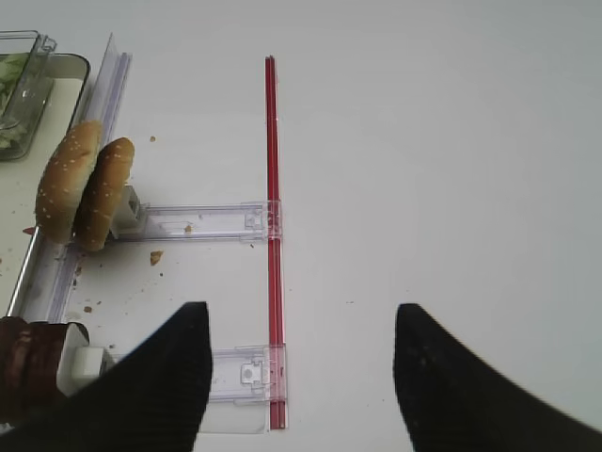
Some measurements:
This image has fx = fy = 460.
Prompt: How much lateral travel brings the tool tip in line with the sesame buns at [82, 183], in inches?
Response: 5.0 inches to the left, roughly.

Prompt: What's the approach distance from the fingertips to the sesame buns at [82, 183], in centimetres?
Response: Estimated 15.0 centimetres.

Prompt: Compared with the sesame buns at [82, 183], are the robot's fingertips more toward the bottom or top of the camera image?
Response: The robot's fingertips are closer to the bottom edge than the sesame buns at [82, 183].

